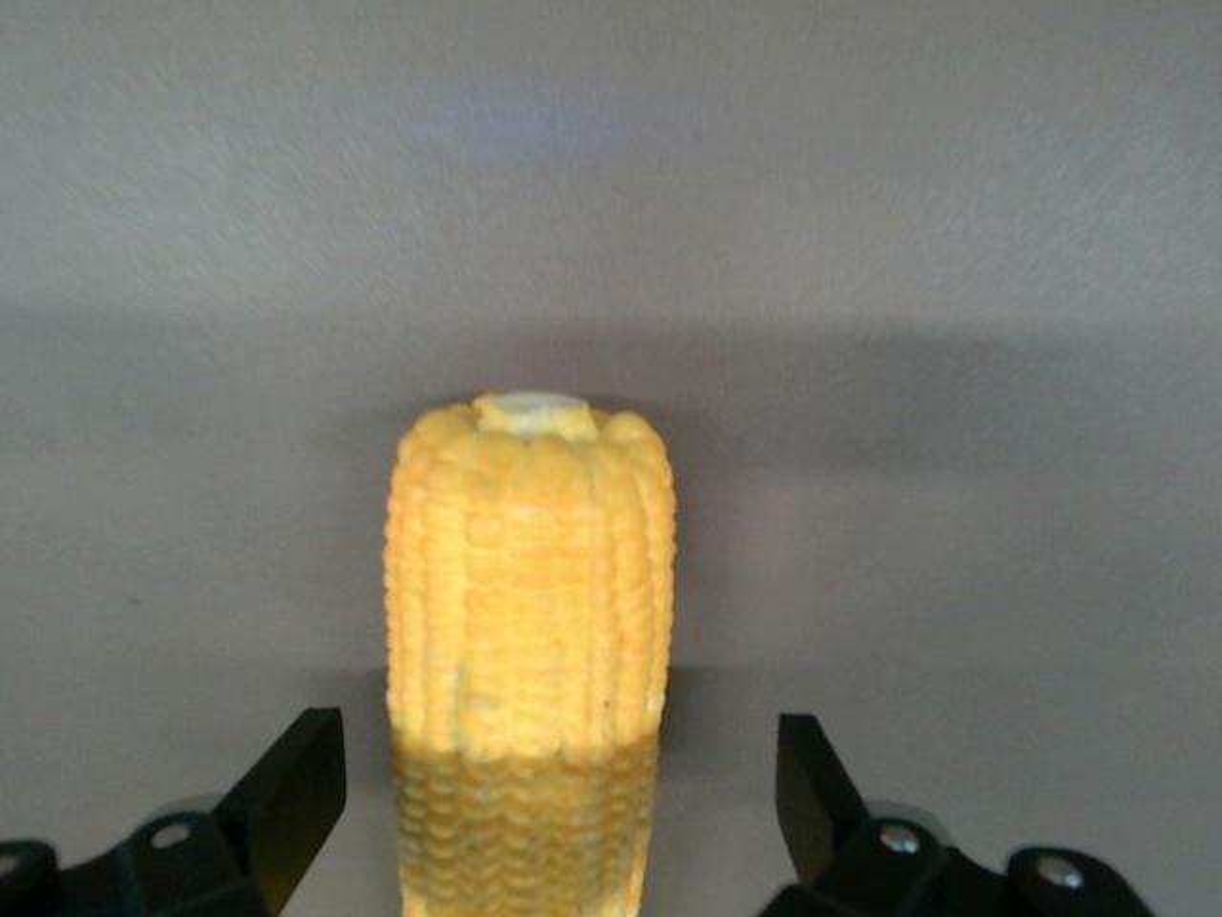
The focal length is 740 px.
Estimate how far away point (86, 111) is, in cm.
13.9
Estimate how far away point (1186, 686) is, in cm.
17.1
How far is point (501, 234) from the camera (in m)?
0.14
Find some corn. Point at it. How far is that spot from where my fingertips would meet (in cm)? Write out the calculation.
Where the fingertips would meet: at (567, 730), depth ~ 16.4 cm
Corn: at (531, 501), depth ~ 11.3 cm
Ahead = object depth - fingertip depth = 11.3 - 16.4 = -5.1 cm
Right of the fingertips ~ -0.2 cm
Down from the fingertips ~ -5.4 cm
Straight-line distance = sqrt(ahead**2 + right**2 + down**2) = sqrt((-5.1)**2 + (-0.2)**2 + (-5.4)**2) = 7.4 cm
